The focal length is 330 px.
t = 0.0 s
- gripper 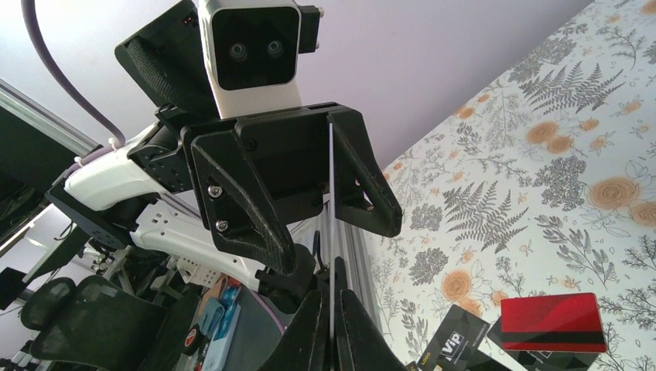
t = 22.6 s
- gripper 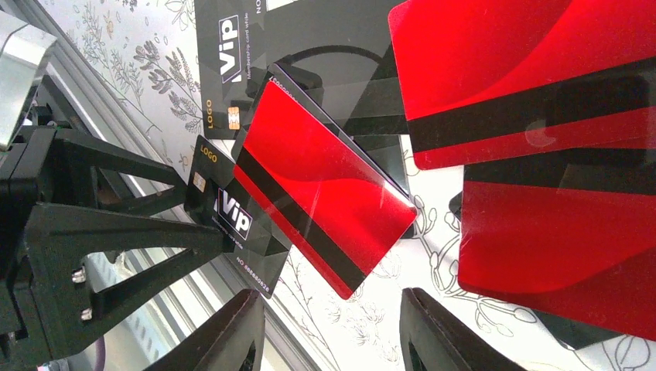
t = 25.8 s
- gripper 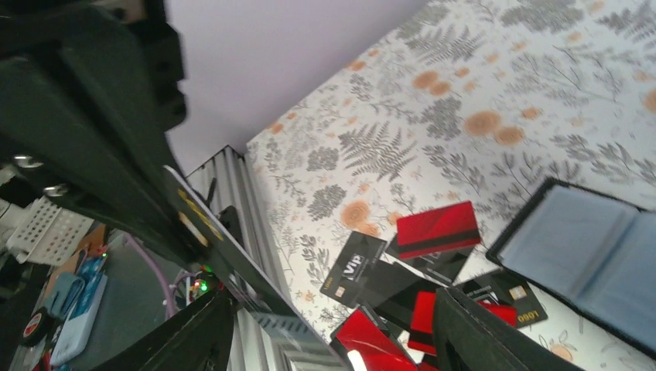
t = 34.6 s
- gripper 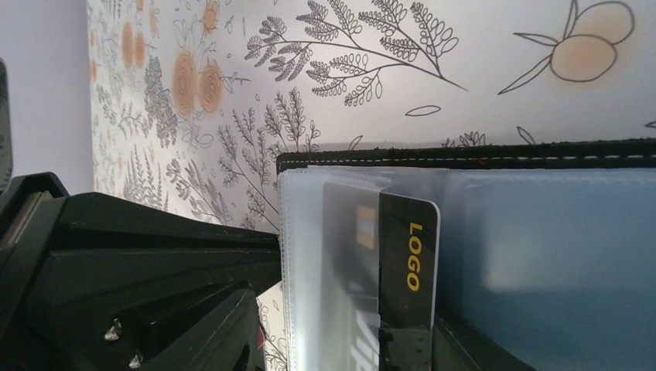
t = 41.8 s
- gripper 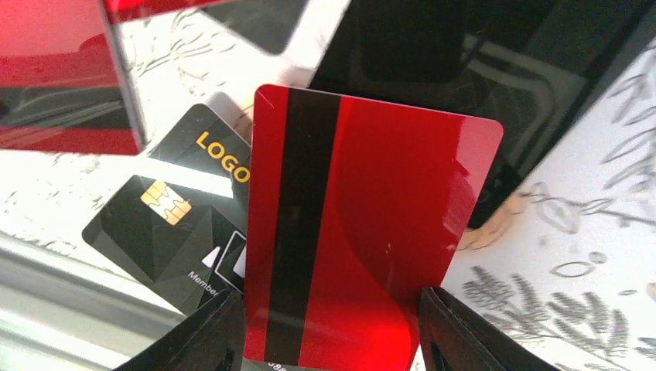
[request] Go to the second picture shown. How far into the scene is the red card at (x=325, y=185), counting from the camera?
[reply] 13.6 centimeters
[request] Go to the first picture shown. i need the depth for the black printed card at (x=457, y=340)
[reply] 37.3 centimeters
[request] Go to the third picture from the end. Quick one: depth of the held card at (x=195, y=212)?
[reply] 9.0 centimeters
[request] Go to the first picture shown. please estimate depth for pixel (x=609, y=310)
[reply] 29.1 centimeters
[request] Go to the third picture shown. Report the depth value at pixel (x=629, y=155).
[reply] 30.2 centimeters
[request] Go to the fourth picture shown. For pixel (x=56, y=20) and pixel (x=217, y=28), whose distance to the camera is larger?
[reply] pixel (x=56, y=20)
